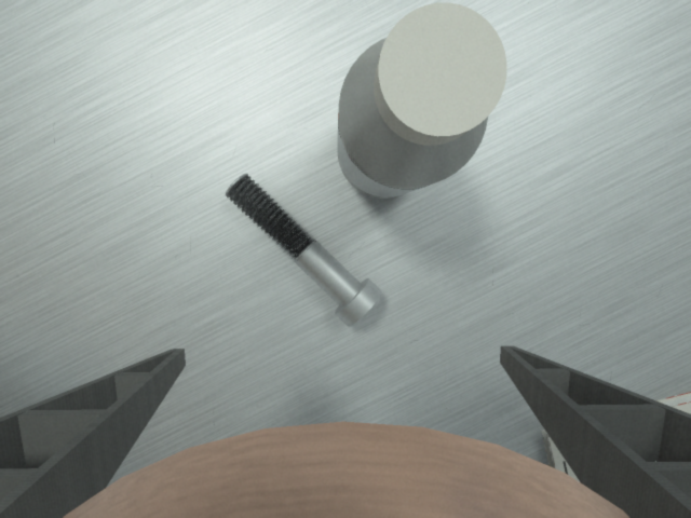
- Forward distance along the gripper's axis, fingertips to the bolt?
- approximately 9.6 centimeters
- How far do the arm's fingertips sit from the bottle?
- approximately 6.8 centimeters
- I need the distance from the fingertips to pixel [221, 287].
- approximately 13.0 centimeters
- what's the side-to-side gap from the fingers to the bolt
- 1.7 centimeters to the left
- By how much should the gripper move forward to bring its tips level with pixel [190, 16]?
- approximately 12.8 centimeters
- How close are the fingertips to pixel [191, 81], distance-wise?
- approximately 17.2 centimeters
